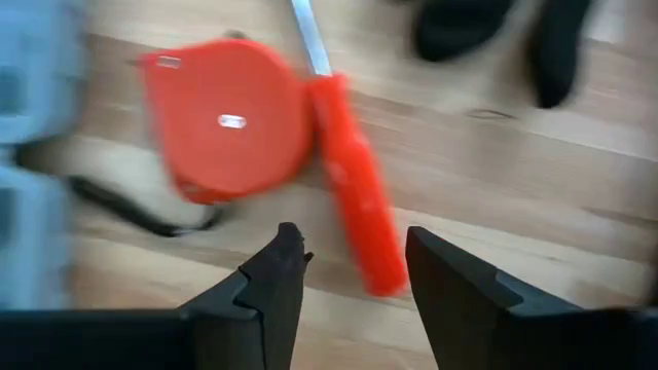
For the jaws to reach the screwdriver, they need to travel 3 mm left, 21 mm up and 26 mm forward.
